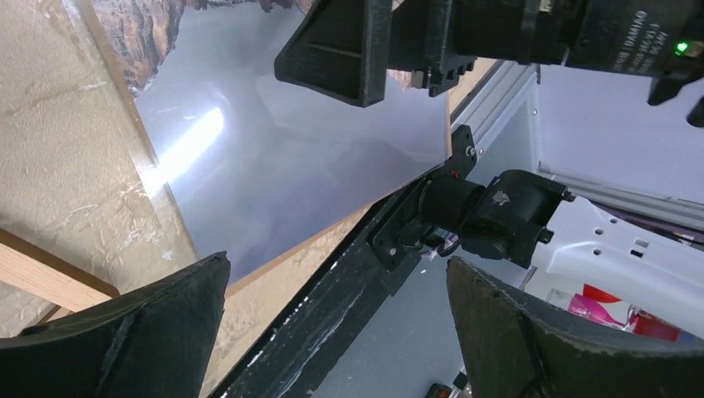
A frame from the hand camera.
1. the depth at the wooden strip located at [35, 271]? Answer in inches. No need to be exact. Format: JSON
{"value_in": 7}
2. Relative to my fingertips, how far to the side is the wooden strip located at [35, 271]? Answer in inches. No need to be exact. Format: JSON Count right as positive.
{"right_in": -6}
